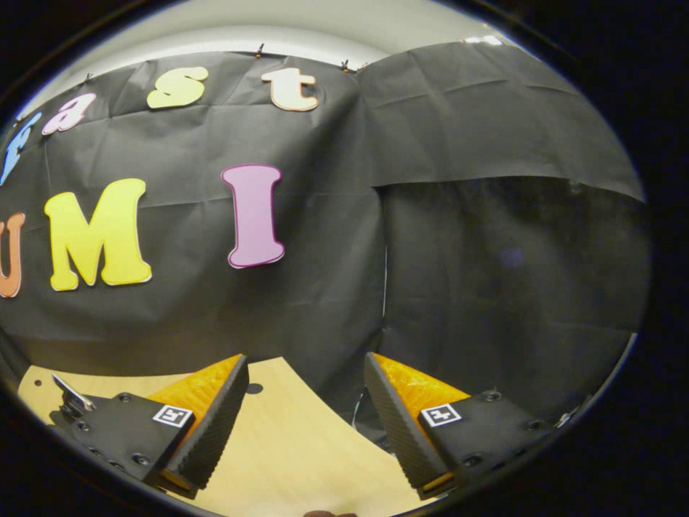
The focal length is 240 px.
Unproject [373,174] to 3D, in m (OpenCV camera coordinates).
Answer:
(0.166, -0.500, 1.142)

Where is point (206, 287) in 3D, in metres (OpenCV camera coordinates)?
(-0.495, 0.119, 0.722)

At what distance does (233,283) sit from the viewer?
784 mm

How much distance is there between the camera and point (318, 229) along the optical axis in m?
0.992

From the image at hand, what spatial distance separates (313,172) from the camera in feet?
3.226

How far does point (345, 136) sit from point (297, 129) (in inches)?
11.39

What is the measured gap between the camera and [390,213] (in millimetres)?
1140

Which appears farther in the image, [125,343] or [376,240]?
[376,240]

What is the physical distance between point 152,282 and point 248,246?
1.314 ft

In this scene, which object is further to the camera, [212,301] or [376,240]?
[376,240]

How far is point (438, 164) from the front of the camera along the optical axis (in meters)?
0.877

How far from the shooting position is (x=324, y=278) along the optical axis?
39.84 inches

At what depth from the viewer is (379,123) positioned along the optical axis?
1.073 m

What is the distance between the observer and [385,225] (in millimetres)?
1169

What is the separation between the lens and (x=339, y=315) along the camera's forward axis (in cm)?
105.3

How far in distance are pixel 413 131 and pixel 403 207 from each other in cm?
43.8

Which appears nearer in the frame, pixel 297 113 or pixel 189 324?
pixel 189 324

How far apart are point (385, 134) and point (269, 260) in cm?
93.8

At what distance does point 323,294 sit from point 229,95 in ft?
3.883

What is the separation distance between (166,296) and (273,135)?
2.932ft

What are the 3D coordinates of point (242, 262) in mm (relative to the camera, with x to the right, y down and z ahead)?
(-369, 15, 786)
